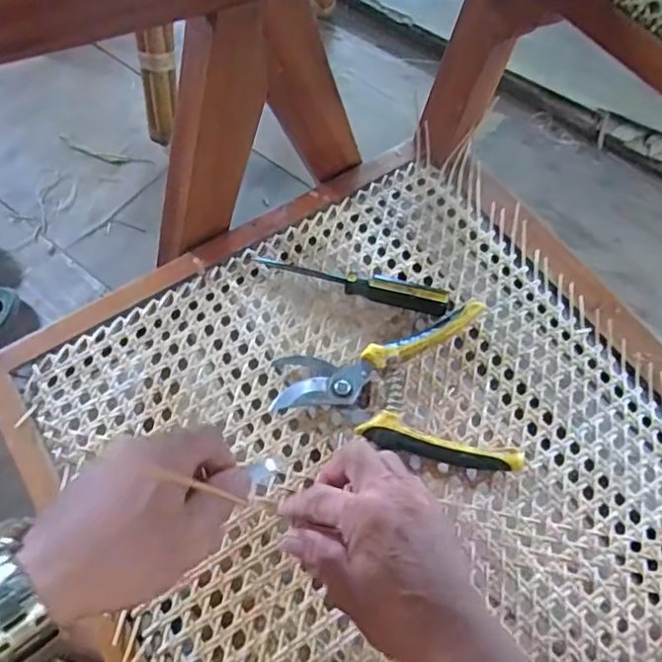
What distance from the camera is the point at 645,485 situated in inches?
18.06

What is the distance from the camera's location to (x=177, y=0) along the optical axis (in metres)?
0.36

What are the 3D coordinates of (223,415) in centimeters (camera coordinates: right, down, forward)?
(-8.2, 6.5, 47.5)

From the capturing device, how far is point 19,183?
44.40 inches

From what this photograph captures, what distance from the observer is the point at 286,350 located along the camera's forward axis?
0.50m

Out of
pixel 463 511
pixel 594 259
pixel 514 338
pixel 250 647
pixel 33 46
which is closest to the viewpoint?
pixel 33 46

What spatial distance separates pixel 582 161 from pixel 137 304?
0.96 m

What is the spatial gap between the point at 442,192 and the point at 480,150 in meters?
0.69

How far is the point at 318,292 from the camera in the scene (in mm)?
523

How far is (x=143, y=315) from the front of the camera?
1.675 ft

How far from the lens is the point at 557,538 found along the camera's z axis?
1.440 ft

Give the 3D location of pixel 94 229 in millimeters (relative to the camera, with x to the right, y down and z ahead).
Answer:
(-416, -178, 1089)

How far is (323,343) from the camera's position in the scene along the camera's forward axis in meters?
0.50

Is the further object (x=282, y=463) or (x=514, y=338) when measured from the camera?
(x=514, y=338)

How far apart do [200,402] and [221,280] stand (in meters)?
0.11

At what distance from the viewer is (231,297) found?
52.1 centimetres

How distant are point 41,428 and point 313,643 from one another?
0.828 ft

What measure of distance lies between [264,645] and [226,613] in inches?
1.27

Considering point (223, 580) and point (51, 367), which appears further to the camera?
point (51, 367)

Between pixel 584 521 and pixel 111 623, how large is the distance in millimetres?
332

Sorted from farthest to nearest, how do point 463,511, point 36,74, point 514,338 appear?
point 36,74
point 514,338
point 463,511

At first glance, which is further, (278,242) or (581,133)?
(581,133)

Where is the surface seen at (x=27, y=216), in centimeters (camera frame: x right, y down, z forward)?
(-53.8, -20.2, 109.6)
